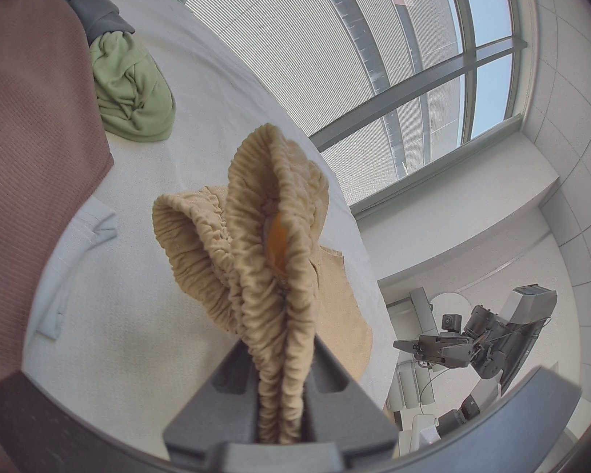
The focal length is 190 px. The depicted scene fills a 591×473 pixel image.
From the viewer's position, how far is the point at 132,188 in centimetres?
11.1

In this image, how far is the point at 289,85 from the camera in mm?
998

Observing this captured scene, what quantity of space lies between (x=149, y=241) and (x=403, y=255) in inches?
86.45

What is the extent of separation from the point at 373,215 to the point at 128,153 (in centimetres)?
228.6

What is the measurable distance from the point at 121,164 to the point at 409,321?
115.91 inches

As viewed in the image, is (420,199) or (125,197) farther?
(420,199)

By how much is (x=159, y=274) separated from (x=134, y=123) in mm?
132

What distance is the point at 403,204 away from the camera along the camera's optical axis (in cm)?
197.2

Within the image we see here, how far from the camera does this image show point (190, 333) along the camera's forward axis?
4.53 inches

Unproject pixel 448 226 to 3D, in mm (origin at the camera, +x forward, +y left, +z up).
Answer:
(1693, -1617, 84)

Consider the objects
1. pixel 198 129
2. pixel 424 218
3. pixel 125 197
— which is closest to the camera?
pixel 125 197

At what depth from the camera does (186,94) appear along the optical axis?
0.666 feet

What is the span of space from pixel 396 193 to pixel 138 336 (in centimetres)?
226.6

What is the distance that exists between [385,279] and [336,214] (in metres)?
1.661

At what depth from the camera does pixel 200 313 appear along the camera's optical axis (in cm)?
12.9

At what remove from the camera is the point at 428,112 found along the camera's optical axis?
1.295 metres

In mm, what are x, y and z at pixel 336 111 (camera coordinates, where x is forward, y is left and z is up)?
(1267, -339, 953)

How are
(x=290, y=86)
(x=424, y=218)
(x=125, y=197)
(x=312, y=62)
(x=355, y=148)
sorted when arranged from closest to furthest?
1. (x=125, y=197)
2. (x=312, y=62)
3. (x=290, y=86)
4. (x=355, y=148)
5. (x=424, y=218)

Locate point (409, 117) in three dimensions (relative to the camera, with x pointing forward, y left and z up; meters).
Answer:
(1.315, -1.006, 0.994)

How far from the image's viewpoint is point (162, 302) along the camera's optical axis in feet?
0.350

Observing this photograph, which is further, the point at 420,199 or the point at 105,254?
the point at 420,199

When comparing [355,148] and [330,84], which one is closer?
[330,84]

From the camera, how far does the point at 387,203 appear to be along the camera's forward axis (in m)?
2.042
